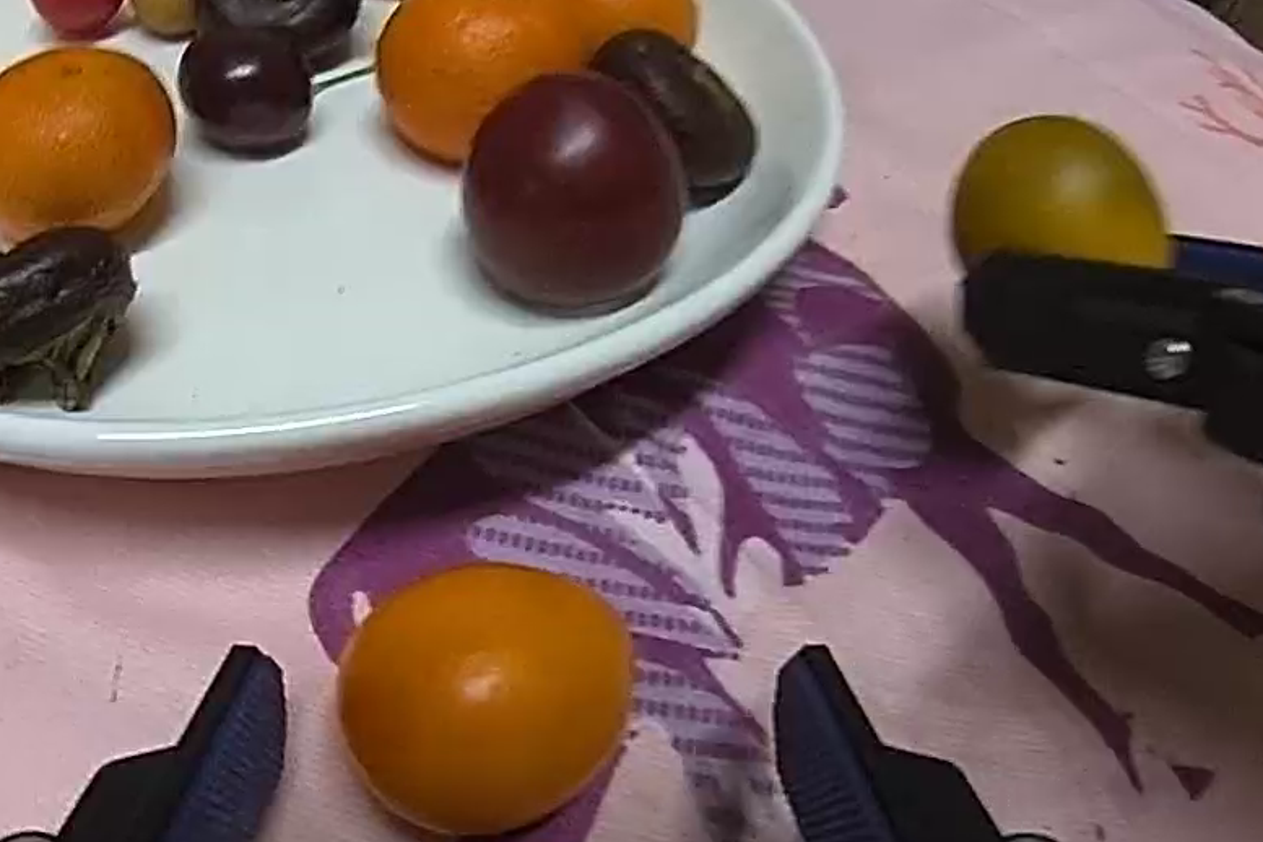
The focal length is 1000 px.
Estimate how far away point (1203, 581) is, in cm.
16.4
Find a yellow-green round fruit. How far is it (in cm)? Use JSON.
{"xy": [1049, 182], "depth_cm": 13.5}
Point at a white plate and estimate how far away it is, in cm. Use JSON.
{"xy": [317, 314], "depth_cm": 17.7}
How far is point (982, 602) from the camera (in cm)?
15.8
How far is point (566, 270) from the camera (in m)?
0.17
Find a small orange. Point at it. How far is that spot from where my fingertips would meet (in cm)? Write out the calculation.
Where the fingertips would meet: at (524, 680), depth: about 13.1 cm
Small orange: at (490, 681), depth: about 11.2 cm
Ahead = object depth - fingertip depth = 11.2 - 13.1 = -1.9 cm
Right of the fingertips: about -0.4 cm
Down from the fingertips: about -0.5 cm
Total distance = sqrt(ahead^2 + right^2 + down^2) = sqrt((-1.9)^2 + (-0.4)^2 + (-0.5)^2) = 2.0 cm
